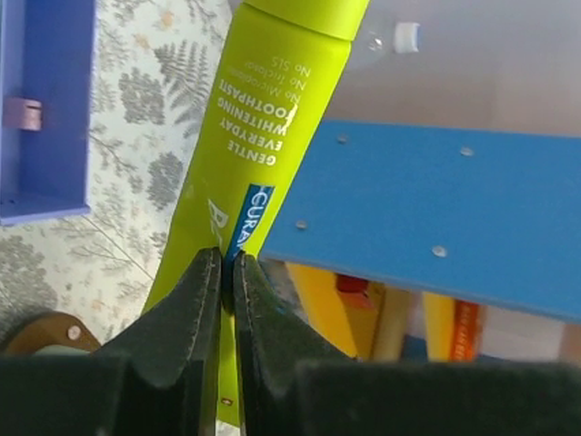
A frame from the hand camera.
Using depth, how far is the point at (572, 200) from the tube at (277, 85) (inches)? About 18 inches
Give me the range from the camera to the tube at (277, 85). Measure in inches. About 5 inches
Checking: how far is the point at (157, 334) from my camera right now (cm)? About 8 centimeters
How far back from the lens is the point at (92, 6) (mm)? About 340 millimeters
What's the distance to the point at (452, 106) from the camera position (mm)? About 646 millimeters
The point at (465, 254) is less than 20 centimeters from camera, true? Nope
